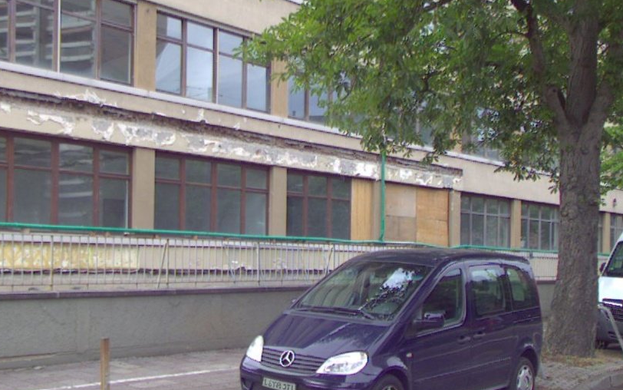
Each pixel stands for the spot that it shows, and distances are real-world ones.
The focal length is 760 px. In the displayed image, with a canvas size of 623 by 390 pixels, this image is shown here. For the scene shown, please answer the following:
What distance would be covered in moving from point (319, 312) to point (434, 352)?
1223 millimetres

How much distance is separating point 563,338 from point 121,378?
691 centimetres

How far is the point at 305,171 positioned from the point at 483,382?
19600 millimetres

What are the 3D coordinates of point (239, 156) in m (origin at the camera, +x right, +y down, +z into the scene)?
(-2.39, -1.22, 25.07)

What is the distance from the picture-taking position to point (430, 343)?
307 inches

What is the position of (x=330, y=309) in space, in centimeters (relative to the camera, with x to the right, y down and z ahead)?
(18, 114, 795)

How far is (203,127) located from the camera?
24.2 metres

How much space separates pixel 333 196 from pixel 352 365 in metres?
21.8

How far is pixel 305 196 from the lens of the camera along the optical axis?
91.5ft

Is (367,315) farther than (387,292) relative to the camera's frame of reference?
No

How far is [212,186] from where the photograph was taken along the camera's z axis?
2440cm

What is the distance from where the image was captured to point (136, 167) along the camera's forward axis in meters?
22.0

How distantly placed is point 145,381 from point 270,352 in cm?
207

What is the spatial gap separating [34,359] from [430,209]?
2605 cm

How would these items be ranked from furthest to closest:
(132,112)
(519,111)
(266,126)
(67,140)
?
(266,126)
(132,112)
(67,140)
(519,111)

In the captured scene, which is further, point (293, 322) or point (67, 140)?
point (67, 140)

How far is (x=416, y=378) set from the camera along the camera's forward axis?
7640 millimetres

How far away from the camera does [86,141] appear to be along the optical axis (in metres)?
20.9

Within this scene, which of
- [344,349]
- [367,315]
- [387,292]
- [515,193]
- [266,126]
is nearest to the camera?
[344,349]

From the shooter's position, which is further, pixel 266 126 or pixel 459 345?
pixel 266 126

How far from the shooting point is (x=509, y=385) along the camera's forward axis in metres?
9.23

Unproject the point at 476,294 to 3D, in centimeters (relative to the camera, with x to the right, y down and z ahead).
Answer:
(178, 106, 861)

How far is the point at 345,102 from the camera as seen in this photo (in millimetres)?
14265
